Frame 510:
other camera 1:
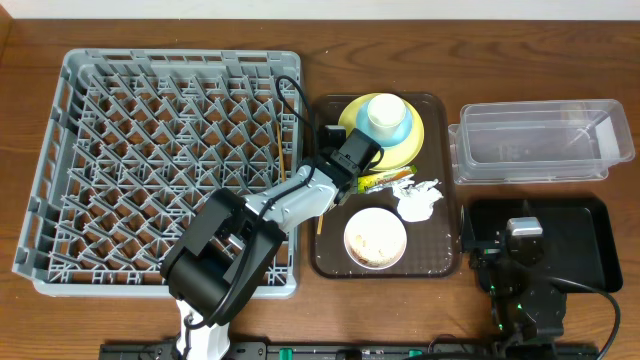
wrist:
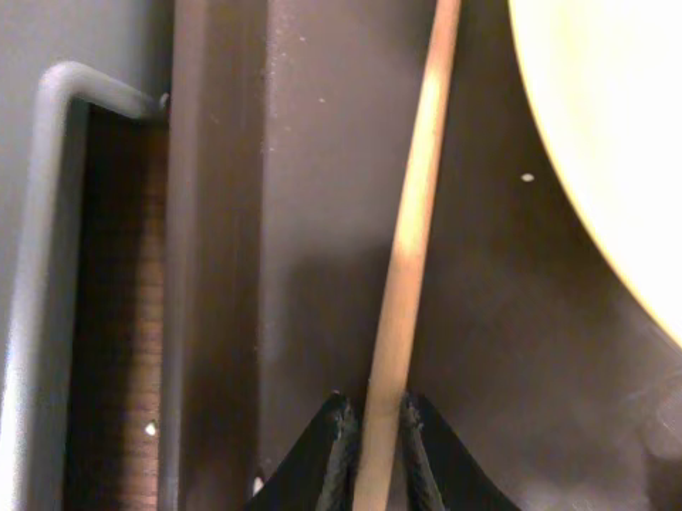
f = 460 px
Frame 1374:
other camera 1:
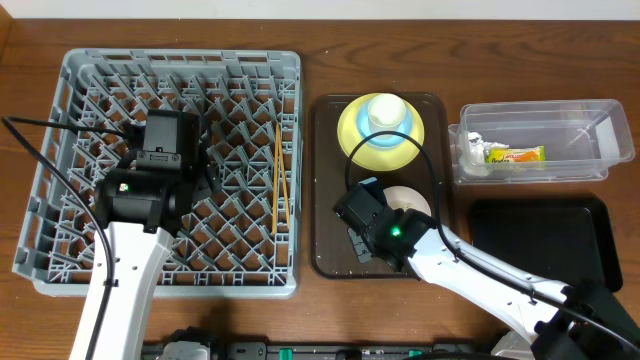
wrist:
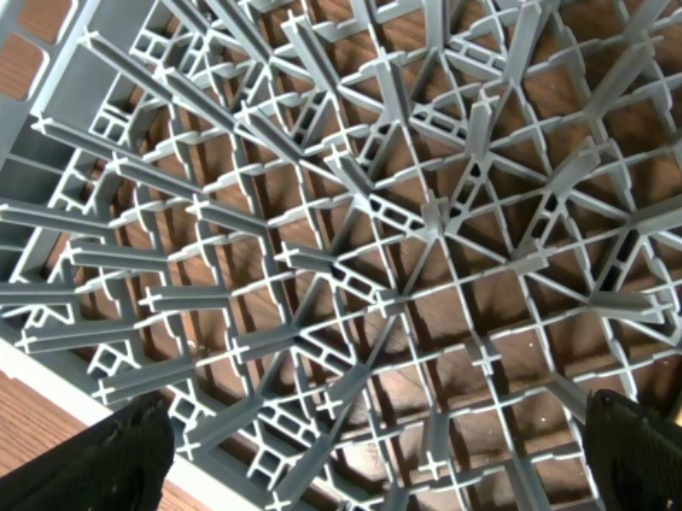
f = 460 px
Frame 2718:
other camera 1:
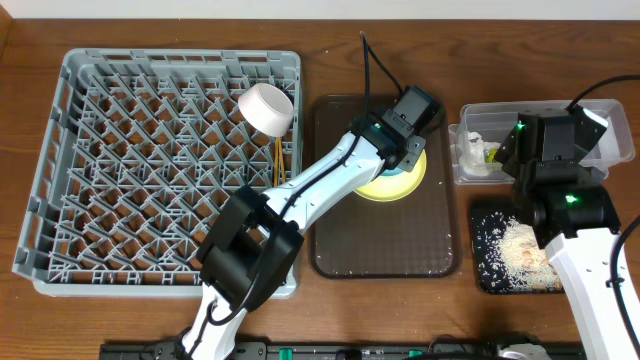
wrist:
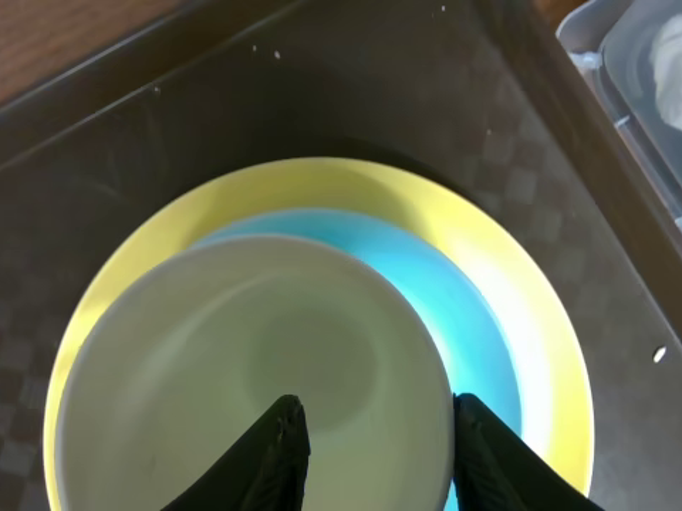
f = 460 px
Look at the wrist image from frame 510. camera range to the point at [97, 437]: 105 mm
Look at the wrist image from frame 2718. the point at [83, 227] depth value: 190 mm
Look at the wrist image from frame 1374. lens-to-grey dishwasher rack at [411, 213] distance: 299 mm
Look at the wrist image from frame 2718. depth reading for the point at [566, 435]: 157 mm
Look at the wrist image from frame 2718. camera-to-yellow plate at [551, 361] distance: 160 mm
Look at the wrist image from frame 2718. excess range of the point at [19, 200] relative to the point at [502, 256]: 33 mm
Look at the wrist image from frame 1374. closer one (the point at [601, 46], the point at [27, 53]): the point at [601, 46]
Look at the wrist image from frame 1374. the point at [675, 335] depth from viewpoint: 252 mm
